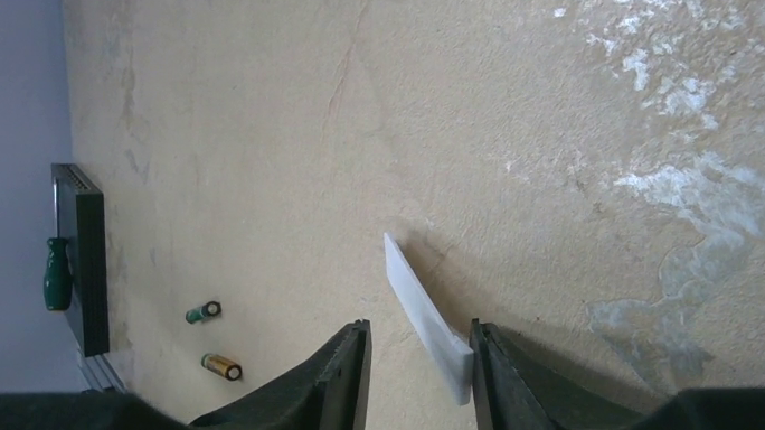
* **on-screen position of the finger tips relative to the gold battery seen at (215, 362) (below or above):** Above.
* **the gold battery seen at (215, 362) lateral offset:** Left 5 in.
